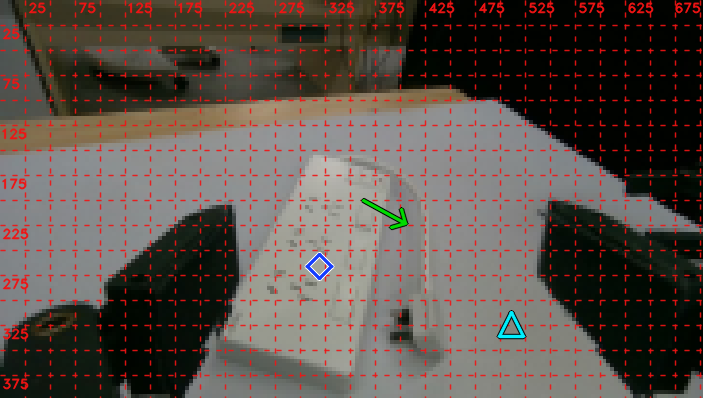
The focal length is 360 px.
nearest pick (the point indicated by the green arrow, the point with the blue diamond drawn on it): The point with the blue diamond drawn on it
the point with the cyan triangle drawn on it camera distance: 29.2 centimeters
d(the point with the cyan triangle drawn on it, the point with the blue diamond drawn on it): 16.5 centimeters
